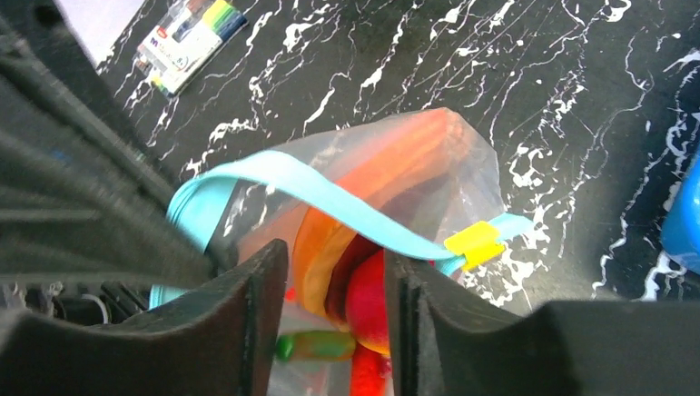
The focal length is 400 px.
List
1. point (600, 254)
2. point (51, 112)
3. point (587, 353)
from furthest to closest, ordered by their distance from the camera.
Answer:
point (600, 254), point (51, 112), point (587, 353)

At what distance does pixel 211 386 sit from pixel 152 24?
0.61 metres

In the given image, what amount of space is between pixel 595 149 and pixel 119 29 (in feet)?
2.07

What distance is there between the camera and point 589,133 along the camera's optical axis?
0.36 metres

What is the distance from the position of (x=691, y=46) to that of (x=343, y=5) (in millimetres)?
354

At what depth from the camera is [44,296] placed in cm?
37.1

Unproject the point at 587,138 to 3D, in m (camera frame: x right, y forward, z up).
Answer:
(0.219, 0.357, 0.055)

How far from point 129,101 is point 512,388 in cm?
59.5

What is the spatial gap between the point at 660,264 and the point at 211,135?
470mm

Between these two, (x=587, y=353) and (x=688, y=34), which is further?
(x=688, y=34)

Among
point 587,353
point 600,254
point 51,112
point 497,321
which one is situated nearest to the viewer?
point 587,353

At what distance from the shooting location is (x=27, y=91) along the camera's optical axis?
0.316ft

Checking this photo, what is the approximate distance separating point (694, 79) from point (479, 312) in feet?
1.35

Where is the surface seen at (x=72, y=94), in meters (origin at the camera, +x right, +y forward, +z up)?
(-0.071, 0.102, 0.027)

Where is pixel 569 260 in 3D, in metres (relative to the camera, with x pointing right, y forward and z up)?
(0.190, 0.335, -0.054)

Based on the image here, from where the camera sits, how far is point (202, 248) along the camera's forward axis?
0.368ft

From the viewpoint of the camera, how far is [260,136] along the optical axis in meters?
0.46

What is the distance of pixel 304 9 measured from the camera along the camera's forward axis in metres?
0.49

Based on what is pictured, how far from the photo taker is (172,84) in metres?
0.51

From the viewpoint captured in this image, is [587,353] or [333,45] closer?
[587,353]

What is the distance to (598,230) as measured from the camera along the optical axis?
335 mm

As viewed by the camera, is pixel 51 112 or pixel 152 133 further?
pixel 152 133

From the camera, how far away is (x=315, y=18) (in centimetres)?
47.9
